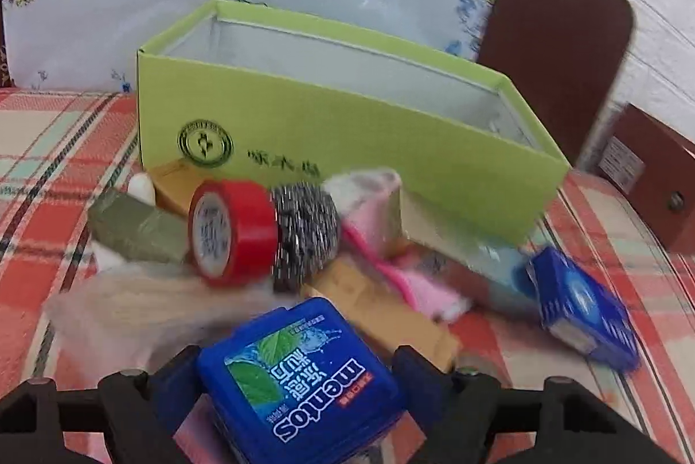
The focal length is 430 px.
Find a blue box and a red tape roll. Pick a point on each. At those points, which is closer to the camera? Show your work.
Blue box: at (580, 312), depth ≈ 21.1 cm
Red tape roll: at (233, 224), depth ≈ 16.3 cm
Depths: 16.3 < 21.1
Closer: red tape roll
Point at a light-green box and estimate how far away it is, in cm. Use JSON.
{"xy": [264, 95], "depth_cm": 22.9}
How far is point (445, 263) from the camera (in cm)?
21.3
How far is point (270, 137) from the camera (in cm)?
24.8
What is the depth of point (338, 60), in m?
0.354
